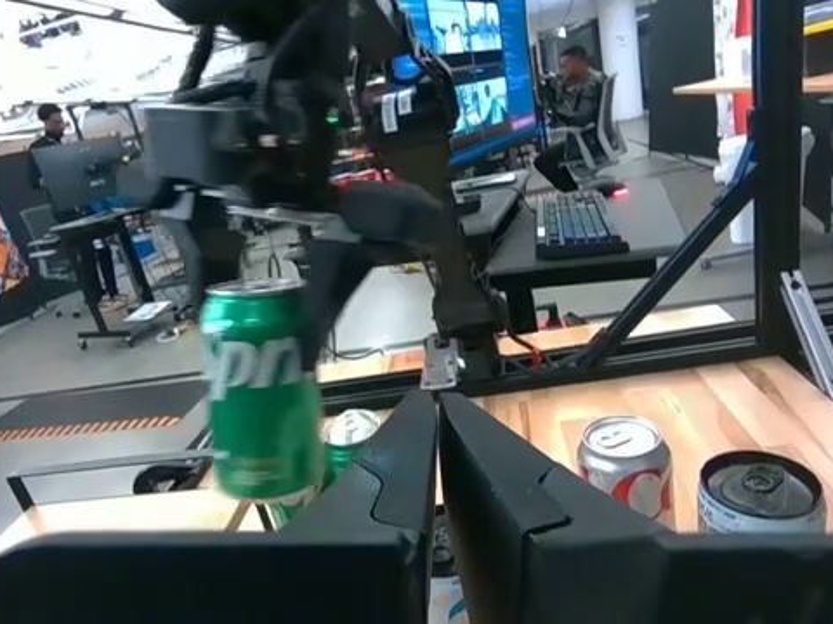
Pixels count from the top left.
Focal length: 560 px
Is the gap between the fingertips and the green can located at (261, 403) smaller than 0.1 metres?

No.

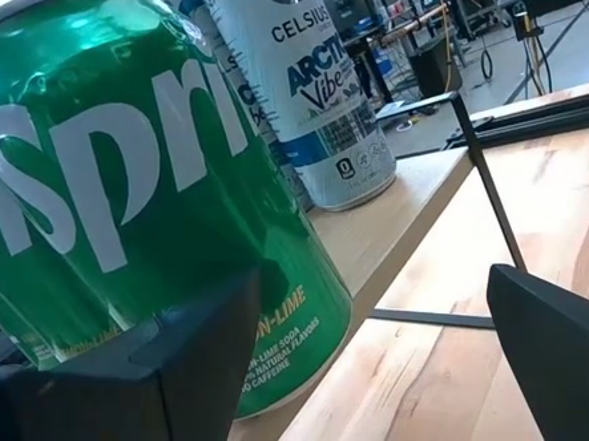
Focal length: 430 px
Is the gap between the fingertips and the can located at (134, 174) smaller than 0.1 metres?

Yes.

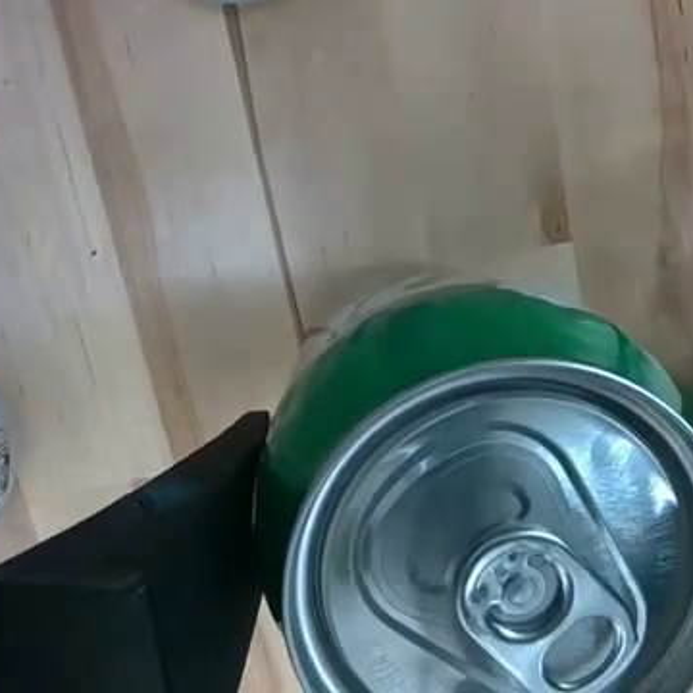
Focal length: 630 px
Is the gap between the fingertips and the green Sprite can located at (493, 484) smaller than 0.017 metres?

No.

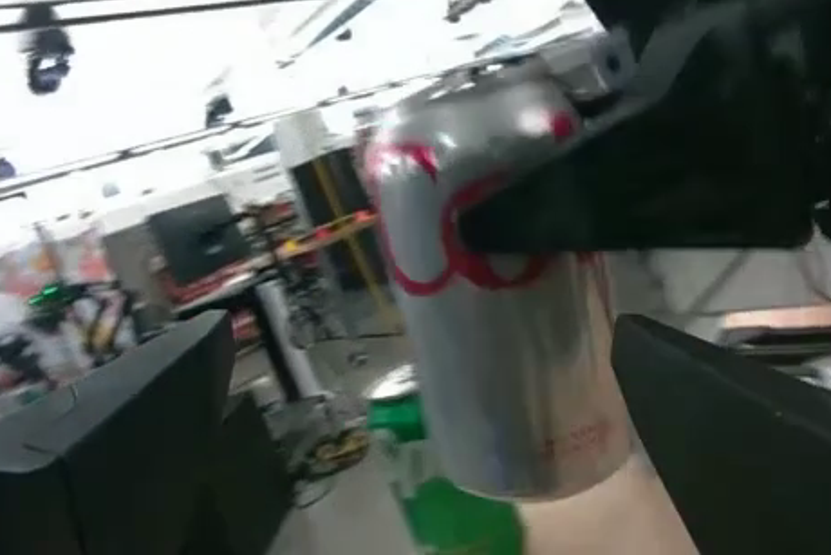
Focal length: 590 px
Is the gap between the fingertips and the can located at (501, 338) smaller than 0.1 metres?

Yes.

